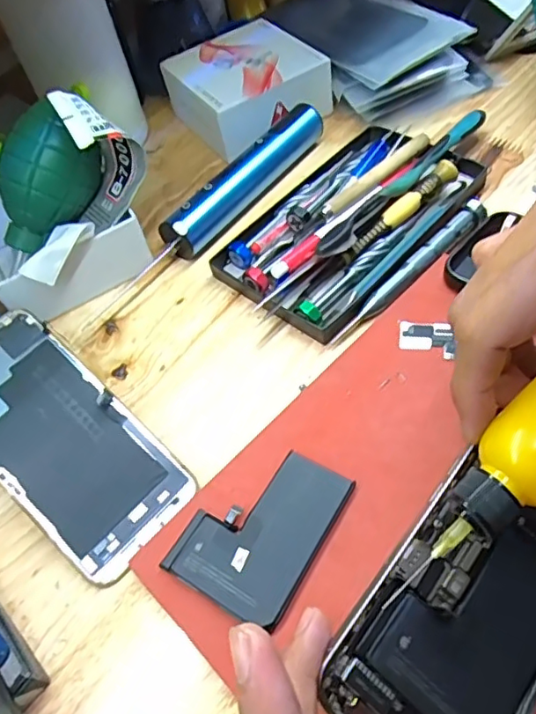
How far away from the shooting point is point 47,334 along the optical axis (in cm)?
30.8

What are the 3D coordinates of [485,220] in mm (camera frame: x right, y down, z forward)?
(136, -85, 356)

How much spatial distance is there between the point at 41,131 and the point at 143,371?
0.159 m

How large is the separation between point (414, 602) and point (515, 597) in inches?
1.67

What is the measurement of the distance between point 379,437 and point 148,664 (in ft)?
0.479

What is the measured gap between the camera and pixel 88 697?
244 mm

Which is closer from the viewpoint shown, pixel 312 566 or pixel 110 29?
pixel 312 566

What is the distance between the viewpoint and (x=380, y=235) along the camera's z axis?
1.181ft

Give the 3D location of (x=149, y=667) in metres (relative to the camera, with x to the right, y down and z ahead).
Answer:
(-0.050, 0.132, 0.246)

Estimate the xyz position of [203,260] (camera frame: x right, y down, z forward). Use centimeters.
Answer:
(-4.3, -6.5, 38.6)

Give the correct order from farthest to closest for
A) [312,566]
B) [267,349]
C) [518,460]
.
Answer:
[267,349]
[312,566]
[518,460]

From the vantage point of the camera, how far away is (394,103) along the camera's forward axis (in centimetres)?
43.0

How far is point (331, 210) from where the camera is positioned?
1.156ft

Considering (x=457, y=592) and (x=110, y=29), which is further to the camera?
(x=110, y=29)

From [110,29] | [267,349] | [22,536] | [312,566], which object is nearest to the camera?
[312,566]

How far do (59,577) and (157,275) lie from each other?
197mm

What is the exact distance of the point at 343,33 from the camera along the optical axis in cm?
45.3

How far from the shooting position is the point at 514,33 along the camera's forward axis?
44.2 centimetres

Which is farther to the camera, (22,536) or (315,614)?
(22,536)

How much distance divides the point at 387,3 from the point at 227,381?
0.359m

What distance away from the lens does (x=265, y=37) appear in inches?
18.32

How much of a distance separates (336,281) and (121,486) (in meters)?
0.172

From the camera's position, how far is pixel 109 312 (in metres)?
0.375
